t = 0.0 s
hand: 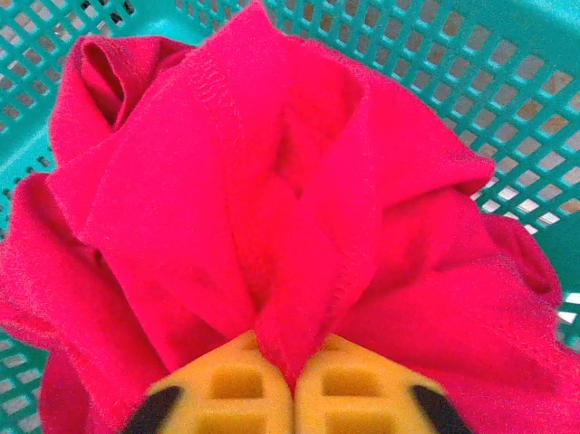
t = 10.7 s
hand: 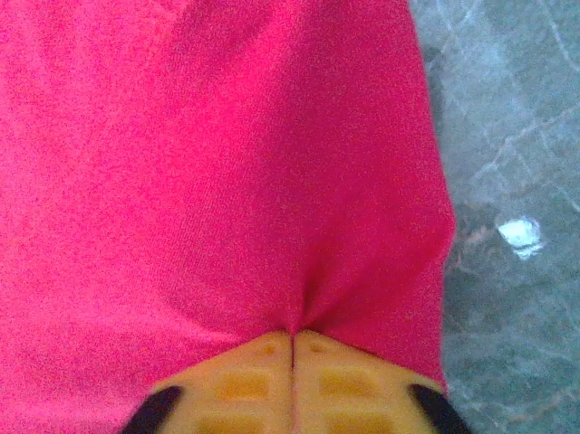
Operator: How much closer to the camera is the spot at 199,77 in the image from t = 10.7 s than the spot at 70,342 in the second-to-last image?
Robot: 2.1 cm.
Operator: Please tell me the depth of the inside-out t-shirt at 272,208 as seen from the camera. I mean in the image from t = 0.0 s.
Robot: 9.1 cm.
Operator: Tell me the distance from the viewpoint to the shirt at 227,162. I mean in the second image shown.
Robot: 8.1 cm.
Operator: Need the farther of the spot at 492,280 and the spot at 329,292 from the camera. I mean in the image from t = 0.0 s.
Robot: The spot at 492,280.
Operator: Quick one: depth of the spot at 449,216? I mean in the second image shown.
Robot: 7.8 cm.
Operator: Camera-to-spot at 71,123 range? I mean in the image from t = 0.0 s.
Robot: 11.6 cm.
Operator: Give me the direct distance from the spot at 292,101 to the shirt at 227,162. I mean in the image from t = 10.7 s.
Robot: 2.0 cm.
